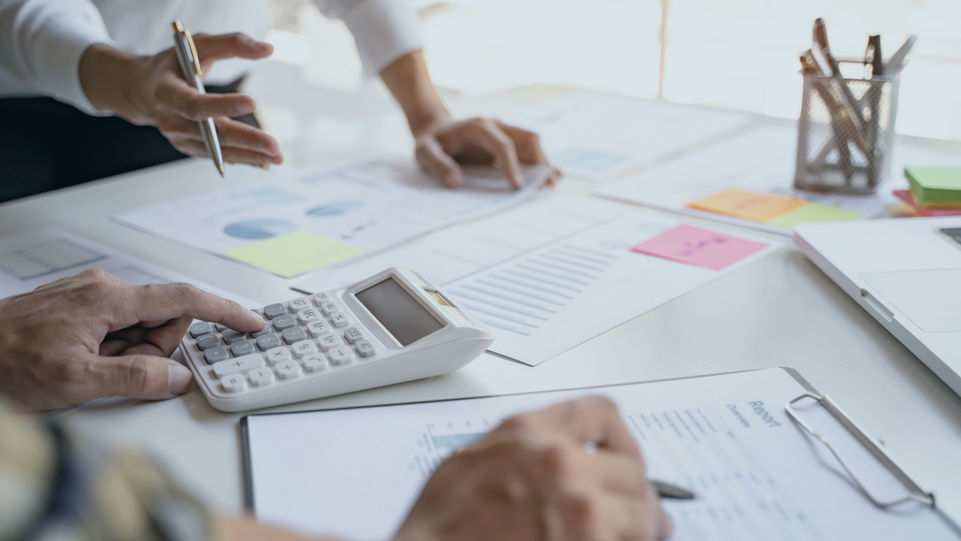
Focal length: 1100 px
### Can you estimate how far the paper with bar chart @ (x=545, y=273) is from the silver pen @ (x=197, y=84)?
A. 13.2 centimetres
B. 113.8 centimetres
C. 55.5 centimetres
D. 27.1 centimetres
D

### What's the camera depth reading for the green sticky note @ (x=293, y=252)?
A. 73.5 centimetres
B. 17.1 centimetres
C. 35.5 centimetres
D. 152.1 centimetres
A

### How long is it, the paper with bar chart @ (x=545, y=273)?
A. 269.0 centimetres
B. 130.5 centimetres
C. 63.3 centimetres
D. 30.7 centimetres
D

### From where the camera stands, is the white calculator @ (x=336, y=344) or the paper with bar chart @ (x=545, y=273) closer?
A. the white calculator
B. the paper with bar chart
A

